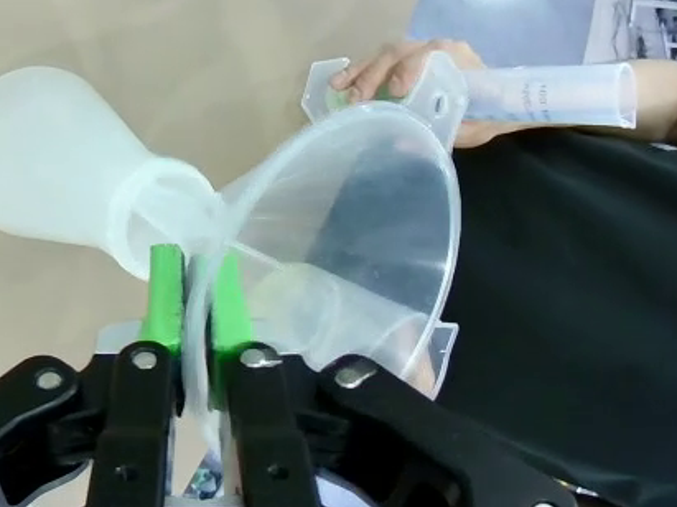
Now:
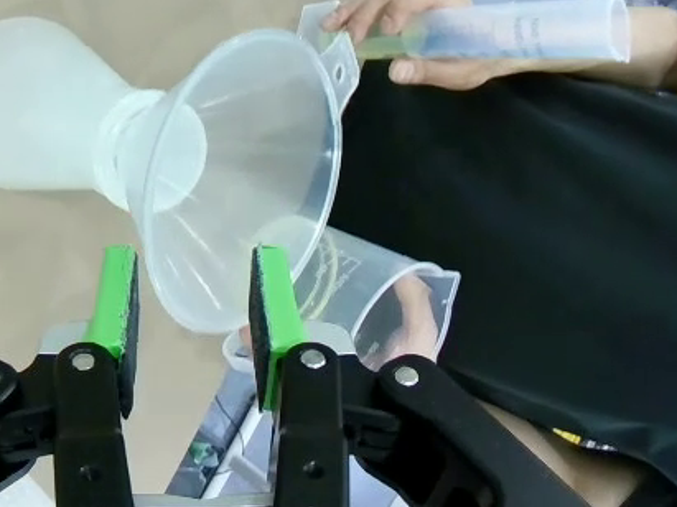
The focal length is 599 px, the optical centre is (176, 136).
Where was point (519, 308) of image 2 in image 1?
[518, 358]
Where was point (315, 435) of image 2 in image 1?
on the gripper
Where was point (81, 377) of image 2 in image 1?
on the gripper
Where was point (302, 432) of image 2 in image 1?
on the gripper
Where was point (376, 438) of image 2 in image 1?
on the gripper
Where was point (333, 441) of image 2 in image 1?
on the gripper
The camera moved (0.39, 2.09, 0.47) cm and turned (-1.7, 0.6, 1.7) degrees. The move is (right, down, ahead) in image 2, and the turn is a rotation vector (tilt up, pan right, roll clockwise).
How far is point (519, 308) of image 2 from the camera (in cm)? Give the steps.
Match in image 1: (518, 358)
Lens distortion: too large to triangulate
Depth by eye ≈ 38.1 cm
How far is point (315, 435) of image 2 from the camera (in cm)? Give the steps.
Match in image 1: it moves with the camera, so can't triangulate
Depth by eye ≈ 8.7 cm
